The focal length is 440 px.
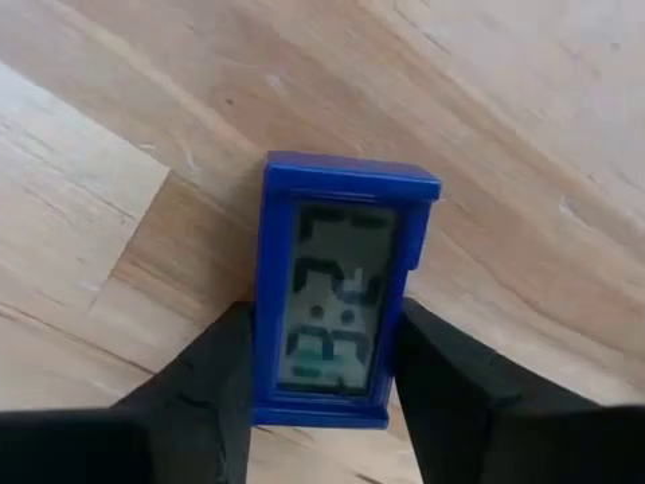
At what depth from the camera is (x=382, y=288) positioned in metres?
0.095

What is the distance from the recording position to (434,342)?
81mm

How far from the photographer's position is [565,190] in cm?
10.7

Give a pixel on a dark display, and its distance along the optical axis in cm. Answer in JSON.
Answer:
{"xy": [336, 303], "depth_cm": 9.5}

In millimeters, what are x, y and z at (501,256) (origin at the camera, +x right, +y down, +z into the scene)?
(44, 3, 111)

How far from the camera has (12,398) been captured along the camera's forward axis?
10.9 cm

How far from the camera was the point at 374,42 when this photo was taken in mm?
91

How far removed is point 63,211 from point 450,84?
0.090m

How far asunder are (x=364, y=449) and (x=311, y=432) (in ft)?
0.058

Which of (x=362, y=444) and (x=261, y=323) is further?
(x=362, y=444)

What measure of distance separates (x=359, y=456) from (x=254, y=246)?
0.072 meters

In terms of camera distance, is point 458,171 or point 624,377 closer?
point 458,171

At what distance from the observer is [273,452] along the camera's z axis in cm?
12.5

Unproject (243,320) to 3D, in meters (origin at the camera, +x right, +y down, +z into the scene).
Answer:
(-0.017, 0.016, 0.090)

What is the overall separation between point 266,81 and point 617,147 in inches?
3.21

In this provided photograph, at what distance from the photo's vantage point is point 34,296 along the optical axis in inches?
3.95

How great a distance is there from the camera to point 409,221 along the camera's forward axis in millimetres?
89
